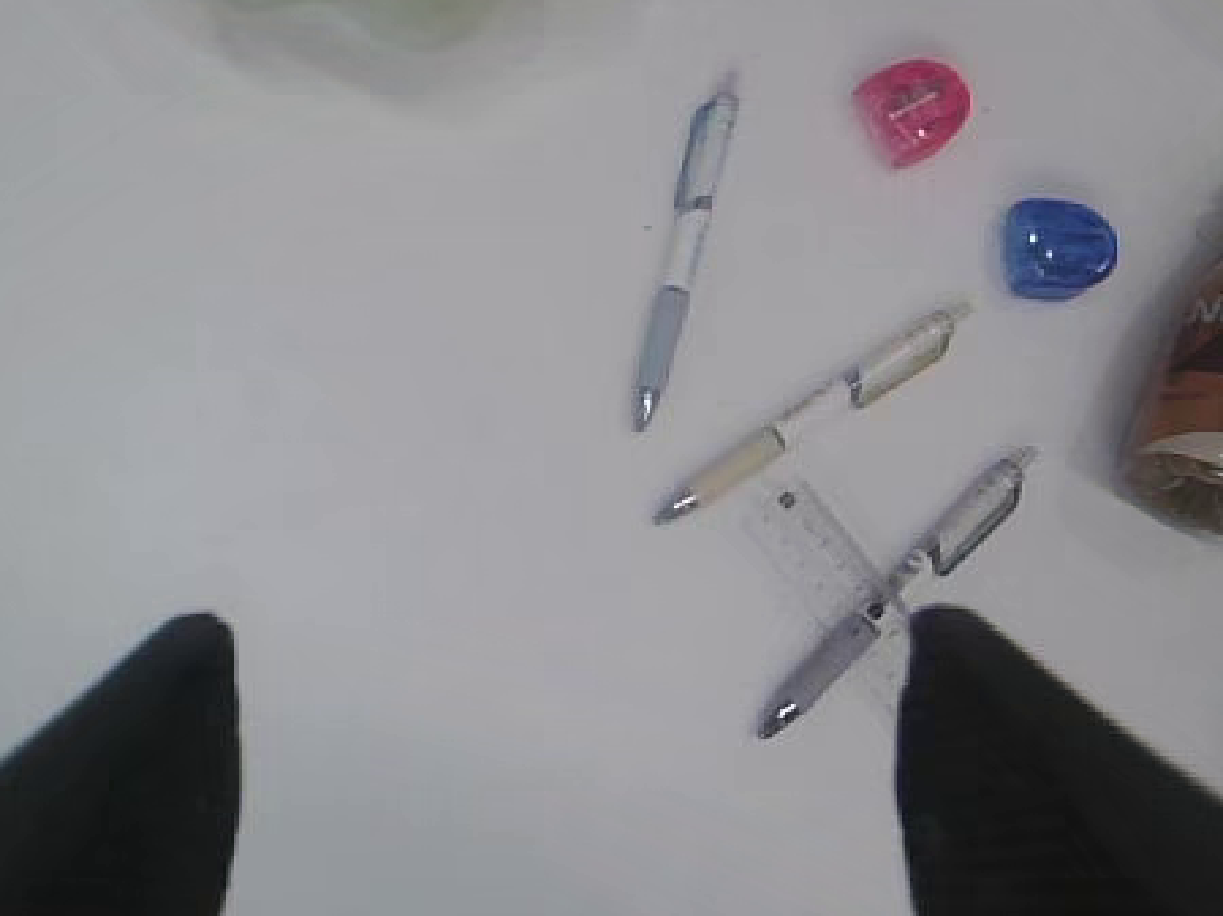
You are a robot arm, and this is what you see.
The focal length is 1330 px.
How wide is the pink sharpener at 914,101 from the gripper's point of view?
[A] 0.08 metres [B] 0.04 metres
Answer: B
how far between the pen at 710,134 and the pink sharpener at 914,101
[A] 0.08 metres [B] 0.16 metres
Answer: A
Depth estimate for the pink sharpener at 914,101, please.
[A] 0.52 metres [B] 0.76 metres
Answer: A
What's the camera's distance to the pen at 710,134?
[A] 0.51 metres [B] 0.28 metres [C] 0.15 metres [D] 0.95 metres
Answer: A
